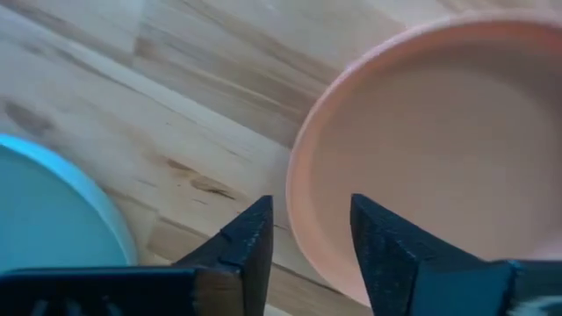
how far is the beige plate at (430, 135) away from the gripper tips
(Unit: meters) Estimated at 0.095 m.
